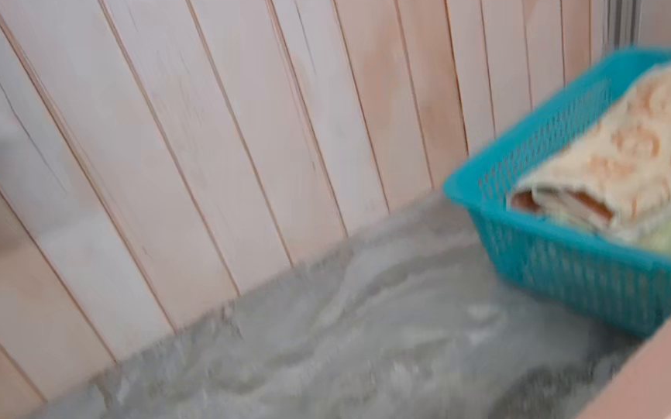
Question: Of point (387, 82) and point (91, 15), which lies nearer to the camera?
Options: point (91, 15) | point (387, 82)
Answer: point (91, 15)

Question: What is the distance between the camera and point (393, 95)?
Options: 63.3 centimeters | 117.0 centimeters
Answer: 63.3 centimeters

Question: Guess how far point (559, 200) is from the lens.
Options: 45.3 centimeters | 25.1 centimeters | 81.4 centimeters | 14.0 centimeters
Answer: 45.3 centimeters

Question: How far is point (97, 228) from me, looking through this camera?
Options: 14.4 centimeters | 34.3 centimeters | 53.1 centimeters | 22.2 centimeters
Answer: 53.1 centimeters

